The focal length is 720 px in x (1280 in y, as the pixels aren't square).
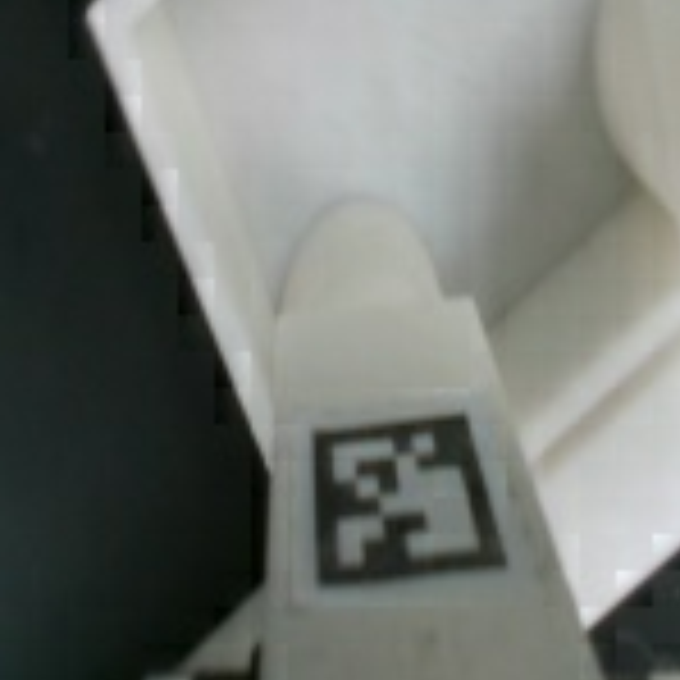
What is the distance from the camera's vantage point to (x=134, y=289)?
14.0 cm

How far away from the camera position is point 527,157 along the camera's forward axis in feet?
0.455

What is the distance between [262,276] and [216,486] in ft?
0.092

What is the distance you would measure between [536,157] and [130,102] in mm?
76

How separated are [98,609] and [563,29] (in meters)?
0.115

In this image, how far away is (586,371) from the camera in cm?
12.2

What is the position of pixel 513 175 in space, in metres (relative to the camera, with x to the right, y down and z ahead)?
(0.034, -0.018, 0.139)

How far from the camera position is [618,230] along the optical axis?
0.139 m

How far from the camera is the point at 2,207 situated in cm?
13.6

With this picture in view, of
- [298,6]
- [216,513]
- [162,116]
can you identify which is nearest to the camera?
[162,116]

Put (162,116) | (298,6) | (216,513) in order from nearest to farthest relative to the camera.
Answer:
(162,116), (298,6), (216,513)

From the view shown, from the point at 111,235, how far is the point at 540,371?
0.081 meters

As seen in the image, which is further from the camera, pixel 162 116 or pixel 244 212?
pixel 244 212

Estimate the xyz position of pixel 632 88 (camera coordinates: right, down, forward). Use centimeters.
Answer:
(5.0, -2.4, 12.1)

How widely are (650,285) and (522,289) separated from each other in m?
0.027

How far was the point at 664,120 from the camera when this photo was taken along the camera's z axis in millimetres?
112

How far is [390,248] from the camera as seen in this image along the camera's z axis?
0.137 meters

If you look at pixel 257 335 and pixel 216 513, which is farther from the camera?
pixel 216 513

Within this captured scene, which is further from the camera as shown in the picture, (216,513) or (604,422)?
(216,513)

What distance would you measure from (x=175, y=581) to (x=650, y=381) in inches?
3.82

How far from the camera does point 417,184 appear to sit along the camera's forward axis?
0.455 feet

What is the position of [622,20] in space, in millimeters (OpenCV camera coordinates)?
(49, -31, 123)

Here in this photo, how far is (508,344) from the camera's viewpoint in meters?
0.139
